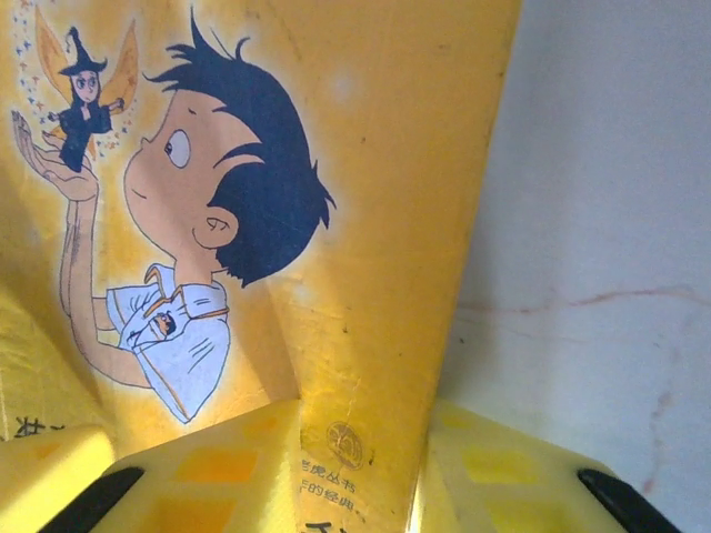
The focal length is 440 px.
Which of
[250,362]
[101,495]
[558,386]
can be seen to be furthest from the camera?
[250,362]

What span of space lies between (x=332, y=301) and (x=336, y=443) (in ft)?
0.105

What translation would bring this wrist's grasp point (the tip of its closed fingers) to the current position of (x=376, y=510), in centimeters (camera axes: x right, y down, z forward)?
(0.4, 2.0, 0.2)

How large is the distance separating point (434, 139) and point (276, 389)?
0.062 meters

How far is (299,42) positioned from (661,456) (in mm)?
96

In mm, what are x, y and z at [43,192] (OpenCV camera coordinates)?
(-79, -19, 111)

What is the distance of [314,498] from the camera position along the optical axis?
0.100 meters

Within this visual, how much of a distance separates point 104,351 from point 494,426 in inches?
3.87

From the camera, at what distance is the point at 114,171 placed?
3.97 inches

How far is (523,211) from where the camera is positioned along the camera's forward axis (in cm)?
7.4

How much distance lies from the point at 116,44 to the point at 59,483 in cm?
9.9

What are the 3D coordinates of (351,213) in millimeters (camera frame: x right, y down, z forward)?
(0, -10, 83)

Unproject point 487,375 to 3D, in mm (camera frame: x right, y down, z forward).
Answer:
(26, 21, 84)

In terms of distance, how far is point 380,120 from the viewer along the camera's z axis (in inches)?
3.07

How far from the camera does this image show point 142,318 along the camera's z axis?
4.21 inches

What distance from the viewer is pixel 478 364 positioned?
0.276 feet

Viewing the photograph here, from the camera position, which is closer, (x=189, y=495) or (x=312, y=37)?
(x=189, y=495)

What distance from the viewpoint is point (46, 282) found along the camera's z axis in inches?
4.62

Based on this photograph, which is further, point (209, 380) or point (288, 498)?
point (209, 380)

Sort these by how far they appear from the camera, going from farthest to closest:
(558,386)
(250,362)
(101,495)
(250,362), (558,386), (101,495)

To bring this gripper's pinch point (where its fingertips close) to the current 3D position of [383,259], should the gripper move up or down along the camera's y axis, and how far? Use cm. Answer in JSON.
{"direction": "up", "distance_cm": 3.5}

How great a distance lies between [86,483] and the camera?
0.107 m

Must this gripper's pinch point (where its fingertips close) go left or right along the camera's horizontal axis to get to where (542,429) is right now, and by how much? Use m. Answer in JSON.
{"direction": "right", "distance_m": 0.034}

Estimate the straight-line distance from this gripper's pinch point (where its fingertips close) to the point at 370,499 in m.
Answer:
0.018

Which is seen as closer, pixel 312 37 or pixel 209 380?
pixel 312 37

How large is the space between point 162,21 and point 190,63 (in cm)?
1.1

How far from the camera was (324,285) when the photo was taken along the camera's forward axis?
8.8cm
